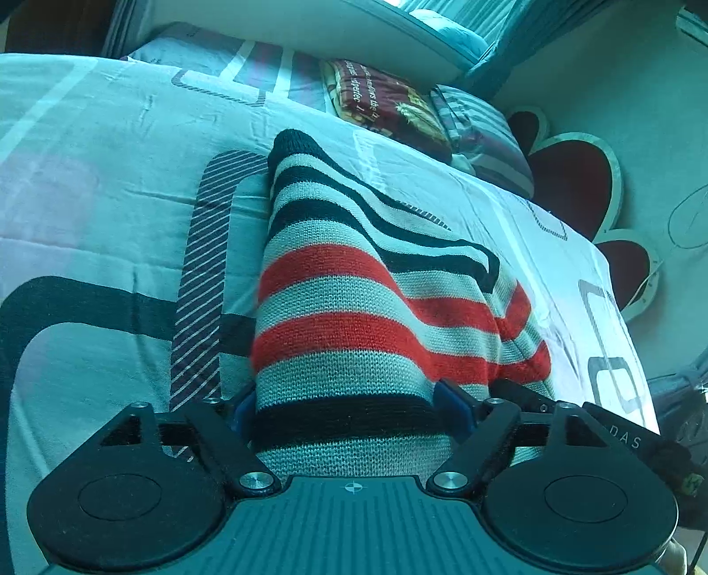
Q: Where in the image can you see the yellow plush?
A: I can't answer that: there isn't a yellow plush in the photo.
Q: Can you tell me whether the spot at pixel [275, 36] or the spot at pixel [86, 355] is closer to the camera?
A: The spot at pixel [86, 355].
Q: Where in the image do you see a knit sweater, and how far from the camera (in centimeters)?
A: [354, 310], 13.5 cm
Q: Depth reading at the spot at pixel [595, 265]?
A: 57.2 cm.
Q: Find the patterned bed sheet. Give the pixel, then the depth in centimeters.
A: [89, 221], 14.2 cm
Q: Tell me the distance from the viewpoint to the dark red pillow at [390, 106].
A: 106.0 cm.
